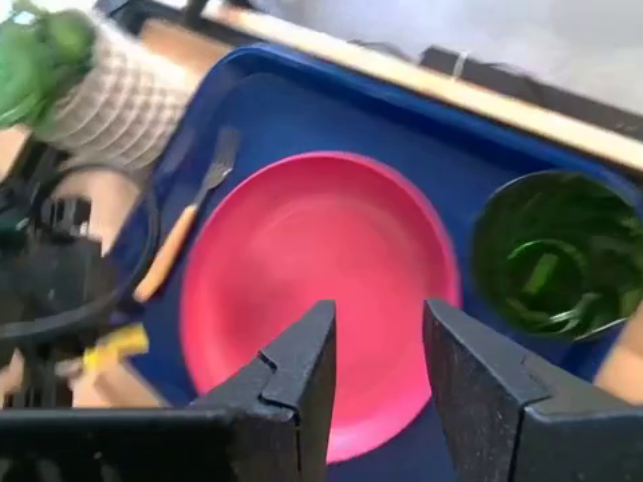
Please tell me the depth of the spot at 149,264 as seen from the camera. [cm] 48.6 centimeters
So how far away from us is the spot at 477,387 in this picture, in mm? 73 millimeters
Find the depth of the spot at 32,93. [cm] 39.0 centimeters
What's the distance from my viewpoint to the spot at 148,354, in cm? 46.1 centimeters
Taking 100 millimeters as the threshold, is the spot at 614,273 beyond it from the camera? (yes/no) Yes
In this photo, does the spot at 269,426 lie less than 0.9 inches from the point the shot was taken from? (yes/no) No
